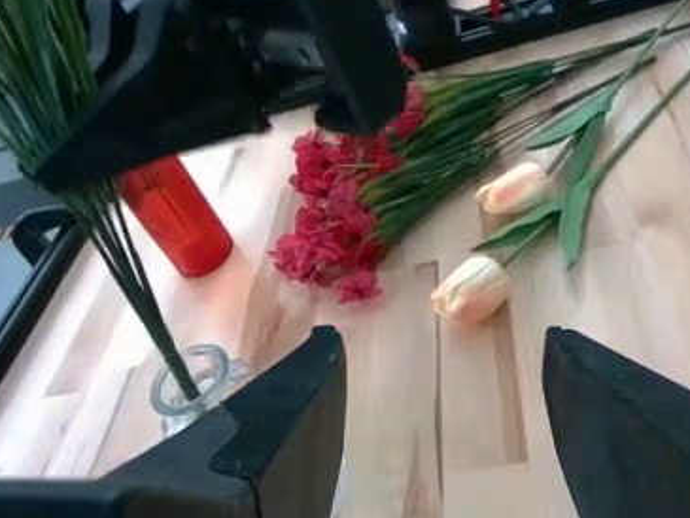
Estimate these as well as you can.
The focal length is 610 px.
- How far away does the spot at (622, 310) sit from the point where this was shot?
- ~333 millimeters
- Depth reading at the spot at (350, 411)?
- ~358 millimeters
- Give the depth of the spot at (267, 290) relative to the camera.
- ~465 millimeters
